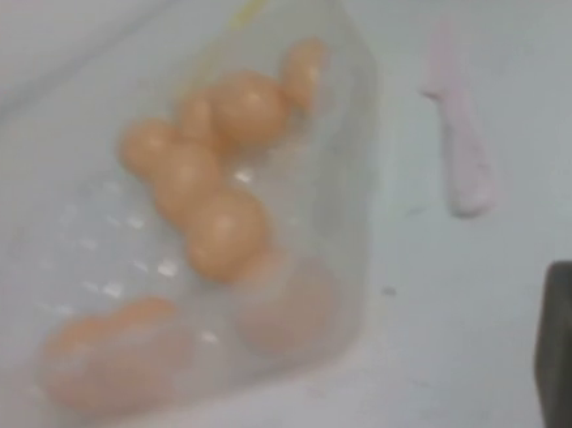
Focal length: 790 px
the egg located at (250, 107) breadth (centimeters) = 4.4
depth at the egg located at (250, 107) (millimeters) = 452
